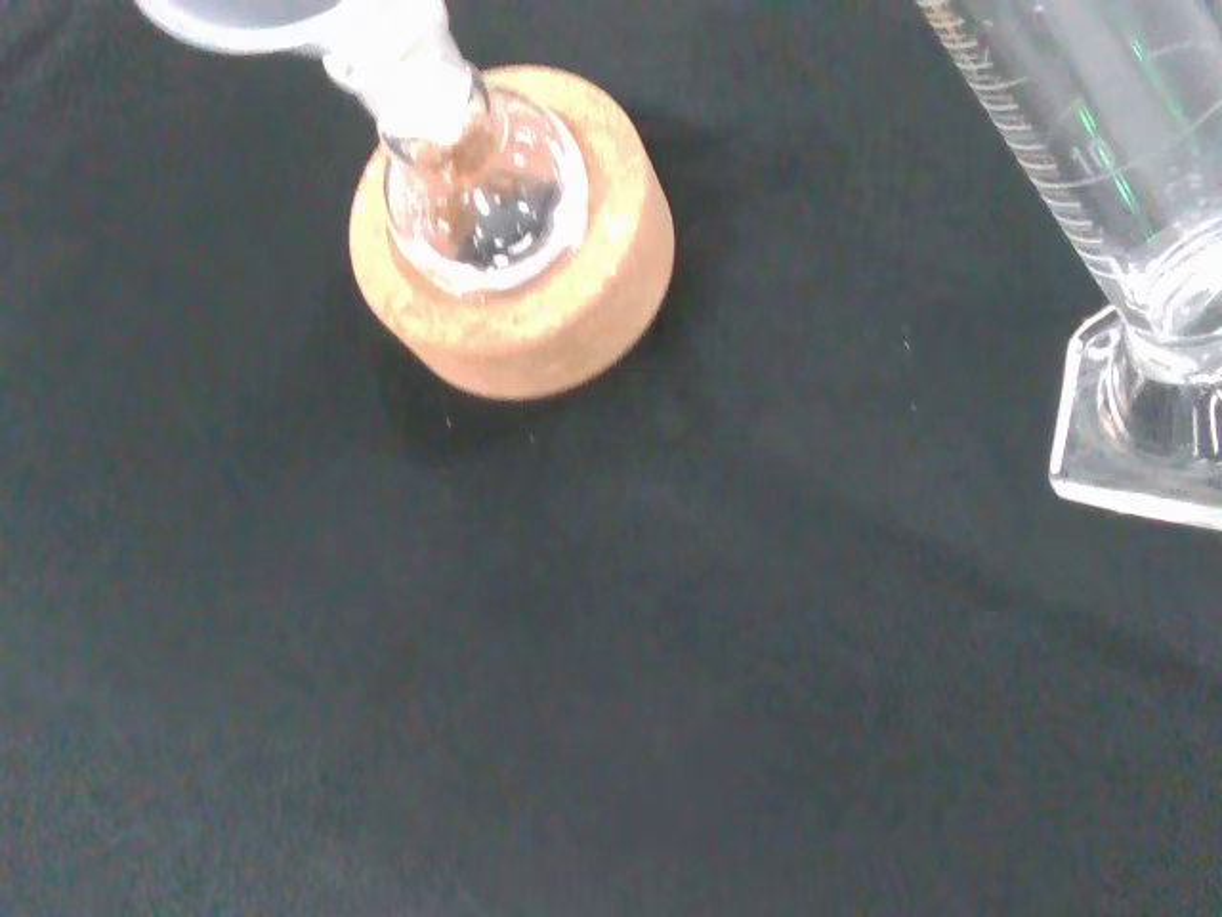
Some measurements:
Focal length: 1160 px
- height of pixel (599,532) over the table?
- 0.0 cm
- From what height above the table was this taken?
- 26.3 cm
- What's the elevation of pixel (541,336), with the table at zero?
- 3.0 cm
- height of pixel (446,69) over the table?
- 8.2 cm
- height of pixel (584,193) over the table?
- 3.2 cm
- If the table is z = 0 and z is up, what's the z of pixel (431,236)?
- 4.5 cm
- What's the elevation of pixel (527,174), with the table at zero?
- 4.1 cm
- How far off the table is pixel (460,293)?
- 3.2 cm
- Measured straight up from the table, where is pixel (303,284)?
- 0.0 cm
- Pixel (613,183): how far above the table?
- 3.1 cm
